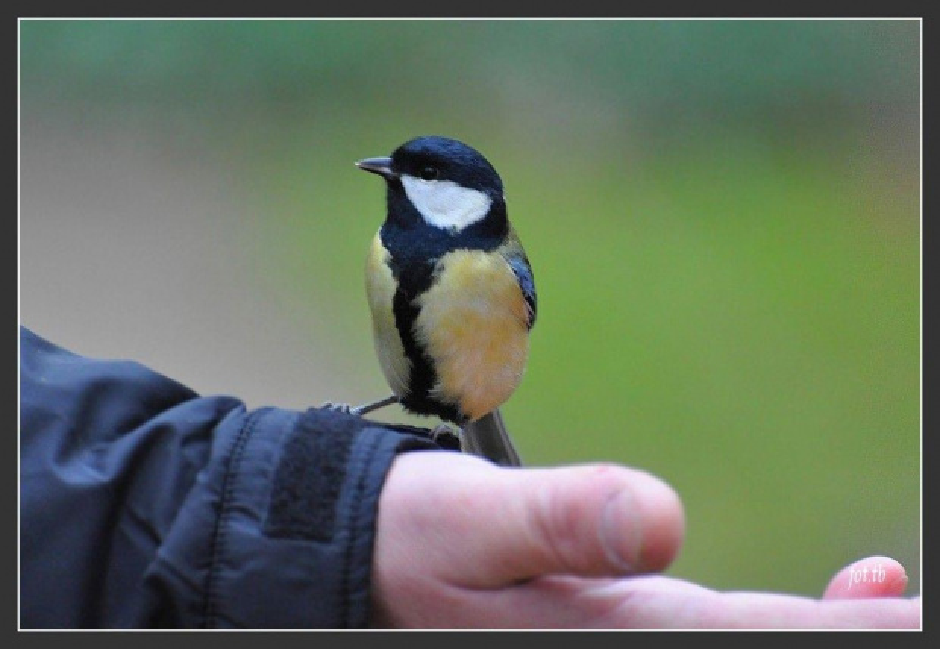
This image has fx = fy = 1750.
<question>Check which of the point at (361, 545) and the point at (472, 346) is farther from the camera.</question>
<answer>point at (472, 346)</answer>
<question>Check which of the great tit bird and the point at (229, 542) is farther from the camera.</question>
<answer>great tit bird</answer>
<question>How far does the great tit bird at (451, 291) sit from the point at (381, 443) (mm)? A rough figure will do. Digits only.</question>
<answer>72</answer>
